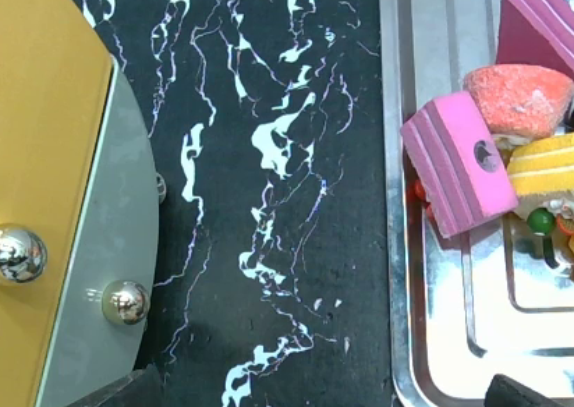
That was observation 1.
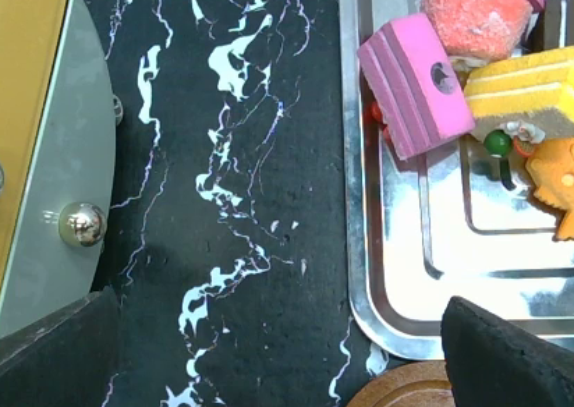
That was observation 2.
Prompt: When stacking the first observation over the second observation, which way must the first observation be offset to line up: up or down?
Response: up

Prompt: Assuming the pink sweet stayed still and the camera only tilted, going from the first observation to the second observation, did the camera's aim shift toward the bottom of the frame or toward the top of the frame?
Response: toward the bottom of the frame

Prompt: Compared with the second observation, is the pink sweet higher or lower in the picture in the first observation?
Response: lower

